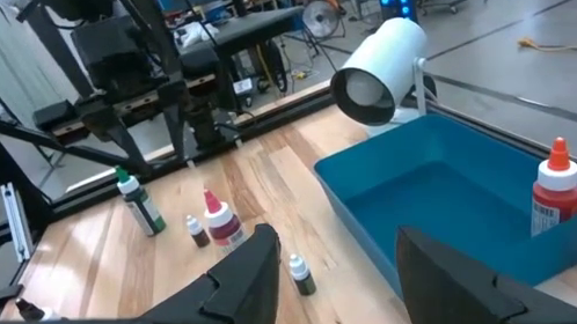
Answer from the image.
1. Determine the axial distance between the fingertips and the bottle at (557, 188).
Approximately 18.4 cm.
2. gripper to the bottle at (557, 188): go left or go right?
Right.
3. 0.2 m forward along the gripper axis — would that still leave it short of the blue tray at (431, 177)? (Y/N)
Y.
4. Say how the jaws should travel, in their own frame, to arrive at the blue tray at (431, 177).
16.2 cm right, 12.6 cm down and 37.8 cm forward.
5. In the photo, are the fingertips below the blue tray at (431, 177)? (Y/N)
Y.
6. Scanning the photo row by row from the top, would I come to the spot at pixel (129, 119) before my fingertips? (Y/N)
Y.
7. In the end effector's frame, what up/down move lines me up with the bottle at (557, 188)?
6.1 cm down.
